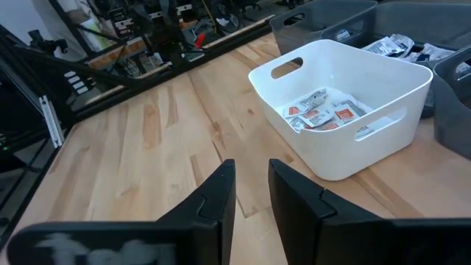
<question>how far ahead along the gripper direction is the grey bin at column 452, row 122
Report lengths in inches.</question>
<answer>4.7</answer>
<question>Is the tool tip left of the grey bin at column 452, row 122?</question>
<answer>Yep.</answer>
